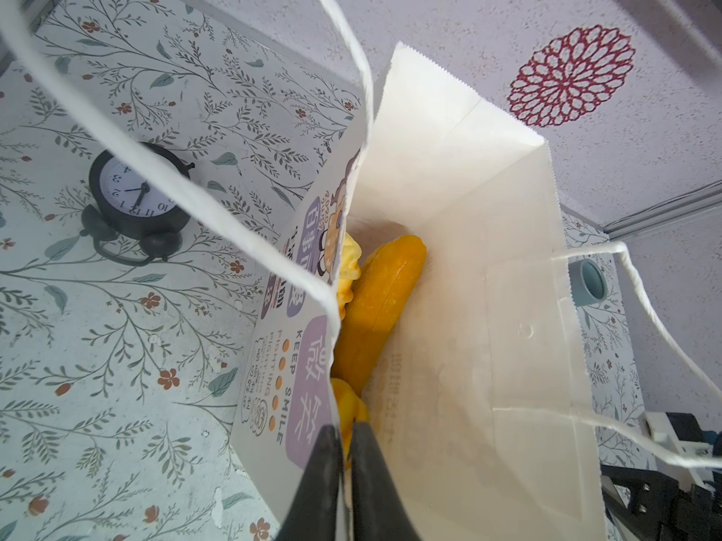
1. In the actual world, pixel <238, 202> is how far from pixel <641, 520>? Answer in cm.
54.9
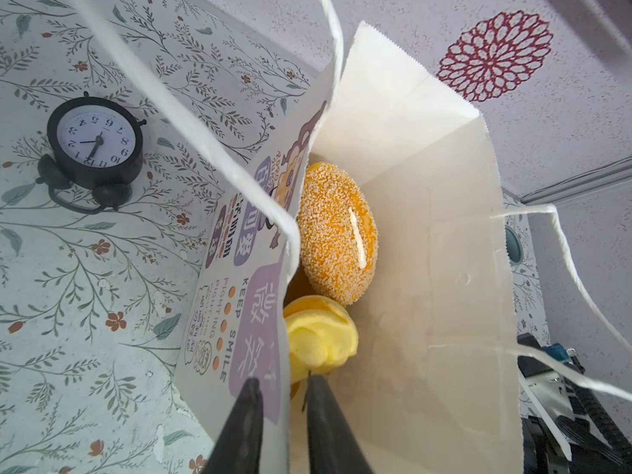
2. In the actual world, pixel <10, 9> is how far from pixel <60, 203>? Answer in cm.
23.6
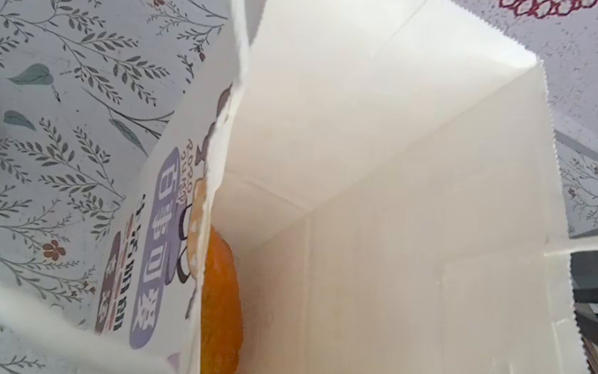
3. In the actual world, pixel <390, 107> is how far from pixel <534, 143>? Answer in cm.
5.8
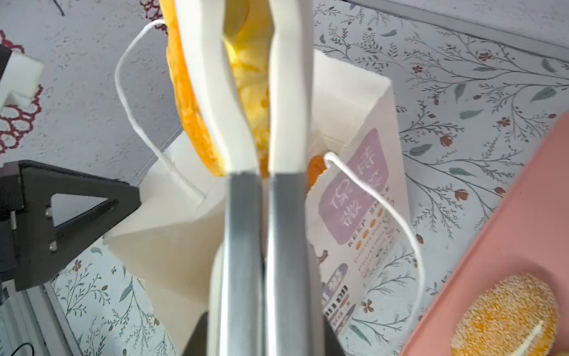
4. In the actual world, pixel <0, 277> is how far from pixel <331, 284>? Answer in cm.
24.0
